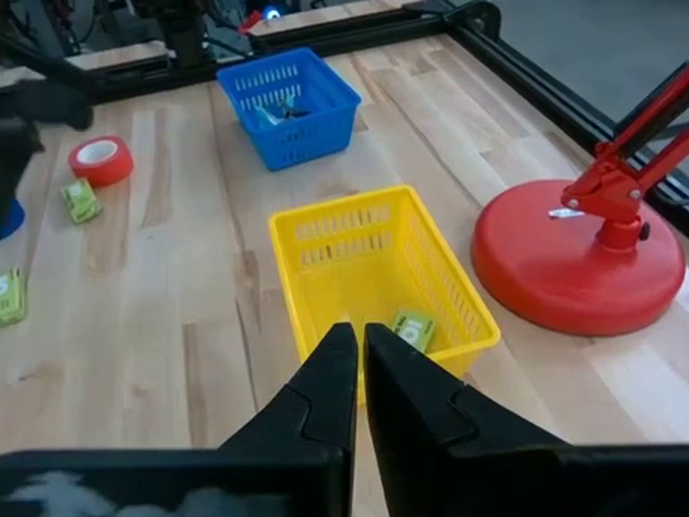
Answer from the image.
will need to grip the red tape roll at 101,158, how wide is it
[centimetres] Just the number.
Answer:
5.7
